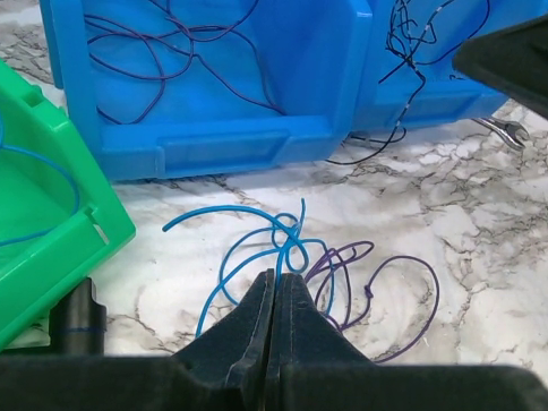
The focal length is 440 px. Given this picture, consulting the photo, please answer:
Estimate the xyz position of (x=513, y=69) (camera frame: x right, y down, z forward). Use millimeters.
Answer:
(119, -68, 216)

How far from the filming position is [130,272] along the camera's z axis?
9.83 inches

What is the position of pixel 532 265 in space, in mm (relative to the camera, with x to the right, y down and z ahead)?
(213, 49, 348)

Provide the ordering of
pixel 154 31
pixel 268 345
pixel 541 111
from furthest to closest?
pixel 154 31 → pixel 541 111 → pixel 268 345

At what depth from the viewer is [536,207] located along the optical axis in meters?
0.379

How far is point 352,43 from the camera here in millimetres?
238

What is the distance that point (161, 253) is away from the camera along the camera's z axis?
0.853 ft

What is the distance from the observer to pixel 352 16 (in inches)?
9.14

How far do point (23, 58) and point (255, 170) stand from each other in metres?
0.159

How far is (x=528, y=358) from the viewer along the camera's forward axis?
307mm

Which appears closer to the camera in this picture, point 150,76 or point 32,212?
point 32,212

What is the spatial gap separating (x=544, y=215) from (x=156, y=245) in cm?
32.9

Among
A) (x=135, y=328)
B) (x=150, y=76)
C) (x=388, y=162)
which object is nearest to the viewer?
(x=135, y=328)

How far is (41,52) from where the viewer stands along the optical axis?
293mm

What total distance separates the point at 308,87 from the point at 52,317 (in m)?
0.193

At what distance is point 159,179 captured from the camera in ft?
0.919

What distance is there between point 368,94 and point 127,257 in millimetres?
173

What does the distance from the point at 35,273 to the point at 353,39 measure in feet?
0.627

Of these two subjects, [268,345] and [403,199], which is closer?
[268,345]

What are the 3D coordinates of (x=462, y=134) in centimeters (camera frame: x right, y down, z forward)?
(16.8, -6.4, 38.9)

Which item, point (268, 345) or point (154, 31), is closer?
point (268, 345)

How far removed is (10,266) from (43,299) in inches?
0.80

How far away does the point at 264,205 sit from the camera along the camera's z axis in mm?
295
